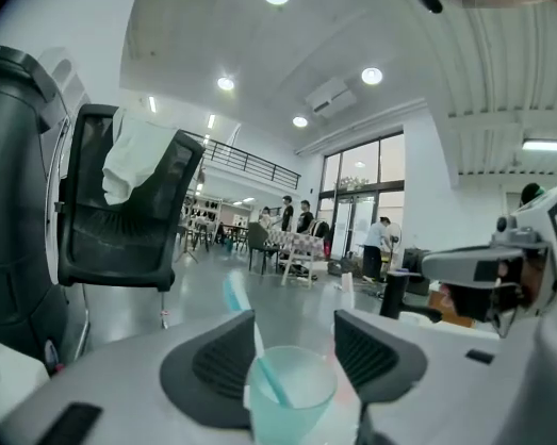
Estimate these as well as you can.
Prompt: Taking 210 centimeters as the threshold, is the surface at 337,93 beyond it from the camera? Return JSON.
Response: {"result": true}

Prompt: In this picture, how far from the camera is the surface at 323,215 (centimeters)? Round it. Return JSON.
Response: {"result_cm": 577}

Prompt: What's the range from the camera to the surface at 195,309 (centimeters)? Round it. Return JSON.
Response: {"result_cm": 111}

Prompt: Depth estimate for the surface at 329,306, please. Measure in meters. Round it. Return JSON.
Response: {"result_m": 1.46}

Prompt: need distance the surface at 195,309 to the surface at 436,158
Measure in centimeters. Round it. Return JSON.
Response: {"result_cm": 494}

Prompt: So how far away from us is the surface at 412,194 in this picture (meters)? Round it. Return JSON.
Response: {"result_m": 2.98}

